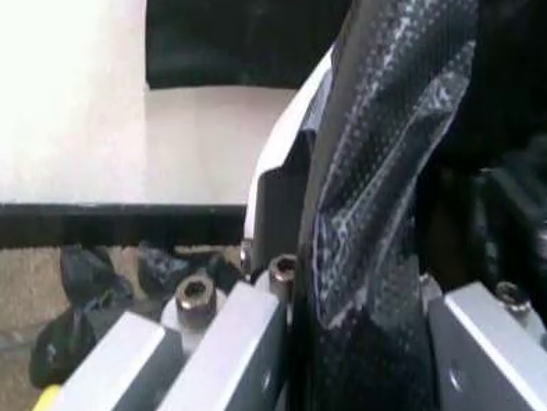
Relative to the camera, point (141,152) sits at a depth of 0.476 m.
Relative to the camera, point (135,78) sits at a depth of 0.419 m.
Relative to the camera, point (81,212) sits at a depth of 0.500 m.
